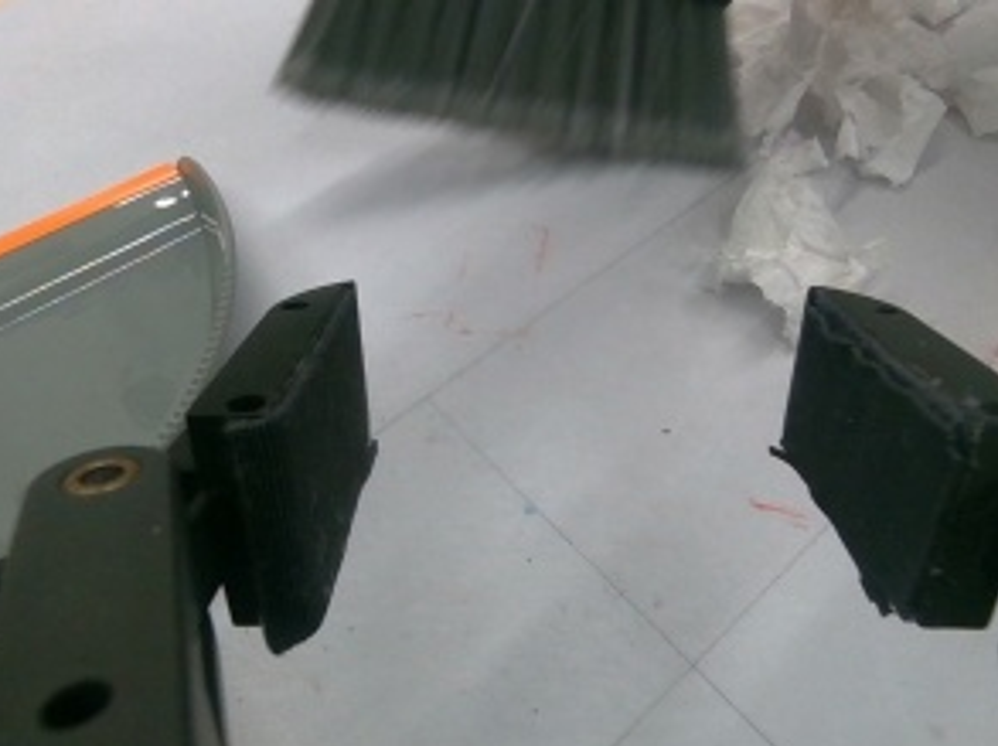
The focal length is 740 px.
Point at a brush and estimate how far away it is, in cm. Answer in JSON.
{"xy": [587, 76], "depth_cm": 21.1}
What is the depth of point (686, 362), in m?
0.20
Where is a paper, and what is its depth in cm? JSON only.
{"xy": [788, 253], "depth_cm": 20.2}
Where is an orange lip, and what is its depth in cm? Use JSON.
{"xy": [154, 178], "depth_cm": 24.1}
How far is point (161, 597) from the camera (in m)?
0.06
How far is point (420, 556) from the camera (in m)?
0.17
